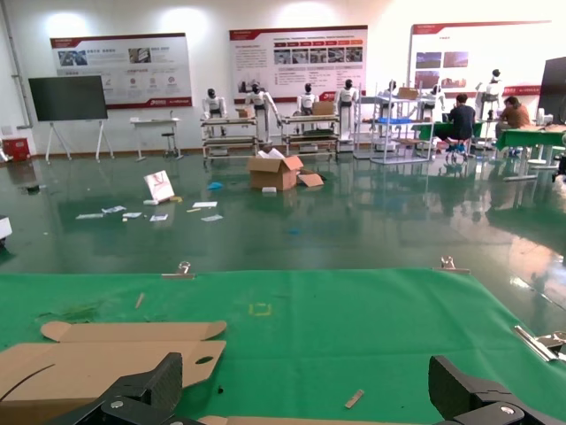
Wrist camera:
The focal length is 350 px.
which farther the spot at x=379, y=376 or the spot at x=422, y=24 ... spot at x=422, y=24
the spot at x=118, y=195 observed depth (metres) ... 4.4
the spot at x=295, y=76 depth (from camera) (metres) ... 6.5
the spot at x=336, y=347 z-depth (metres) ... 0.5
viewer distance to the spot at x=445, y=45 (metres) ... 6.0
